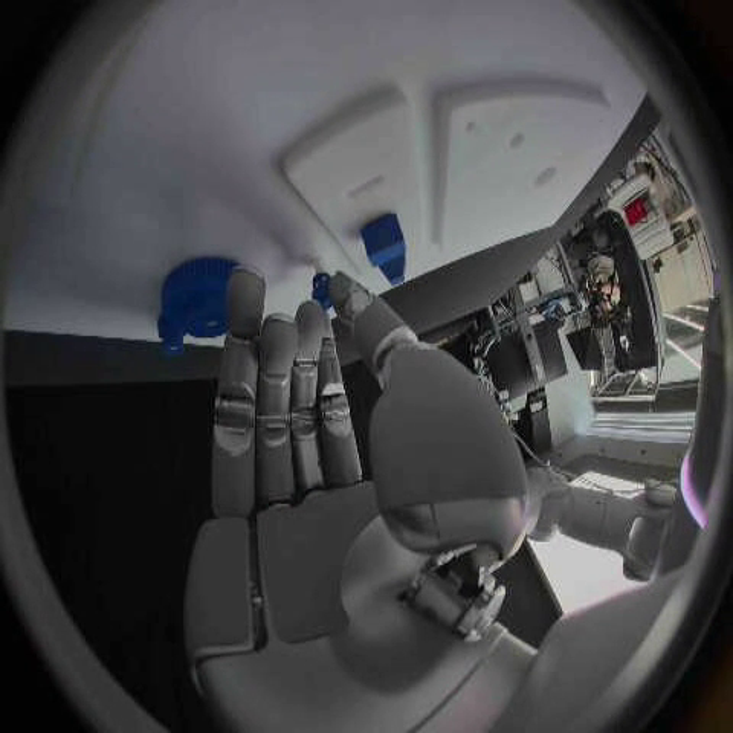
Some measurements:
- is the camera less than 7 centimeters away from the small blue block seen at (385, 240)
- no
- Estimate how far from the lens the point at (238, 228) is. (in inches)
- 3 inches
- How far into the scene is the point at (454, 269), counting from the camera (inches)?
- 9 inches
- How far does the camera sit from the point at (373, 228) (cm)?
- 10 centimeters
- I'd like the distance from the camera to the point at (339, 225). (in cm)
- 10 centimeters
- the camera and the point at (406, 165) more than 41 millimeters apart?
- yes
